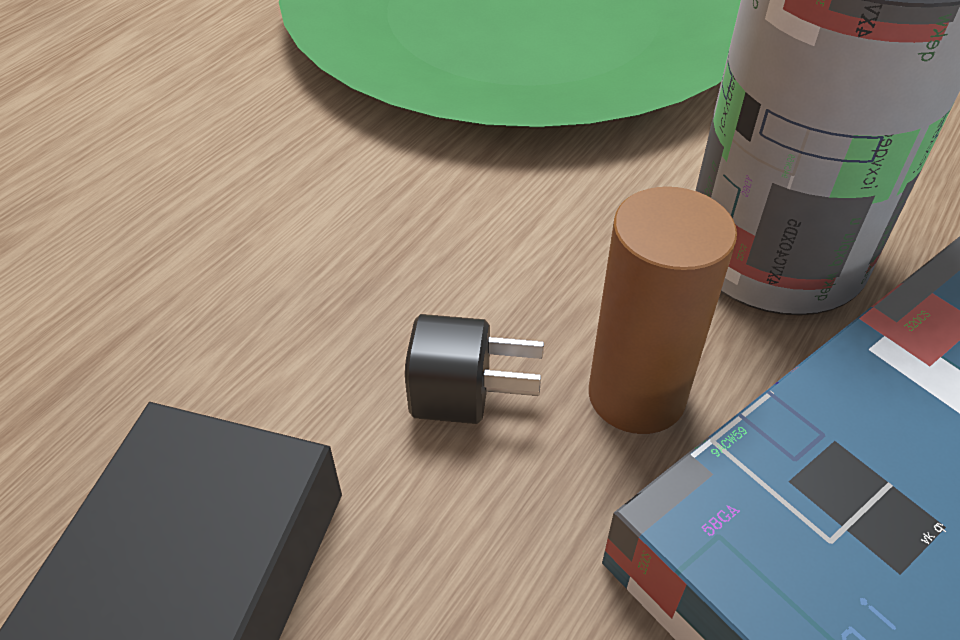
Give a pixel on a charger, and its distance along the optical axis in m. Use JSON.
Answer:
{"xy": [461, 368], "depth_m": 0.250}

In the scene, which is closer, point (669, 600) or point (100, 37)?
point (669, 600)

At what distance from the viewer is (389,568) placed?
0.24 m

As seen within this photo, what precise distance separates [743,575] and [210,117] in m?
0.29

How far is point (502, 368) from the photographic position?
285mm

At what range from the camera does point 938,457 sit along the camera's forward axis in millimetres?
227

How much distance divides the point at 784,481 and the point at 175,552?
154 millimetres

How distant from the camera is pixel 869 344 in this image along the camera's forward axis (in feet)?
0.83

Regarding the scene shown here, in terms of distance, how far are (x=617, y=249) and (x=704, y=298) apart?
2.6cm

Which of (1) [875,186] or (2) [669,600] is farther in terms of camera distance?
(1) [875,186]

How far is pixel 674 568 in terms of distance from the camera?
0.21 m

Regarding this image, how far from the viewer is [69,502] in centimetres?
25.3

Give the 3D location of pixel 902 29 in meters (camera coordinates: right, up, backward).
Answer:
(0.105, 0.072, -0.214)

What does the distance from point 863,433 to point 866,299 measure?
8.9cm

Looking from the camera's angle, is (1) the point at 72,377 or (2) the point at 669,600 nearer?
(2) the point at 669,600

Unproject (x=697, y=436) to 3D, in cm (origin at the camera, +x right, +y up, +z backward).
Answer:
(6.7, -3.6, -26.7)

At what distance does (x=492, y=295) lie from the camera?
12.08 inches

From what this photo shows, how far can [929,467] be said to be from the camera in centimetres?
22.5
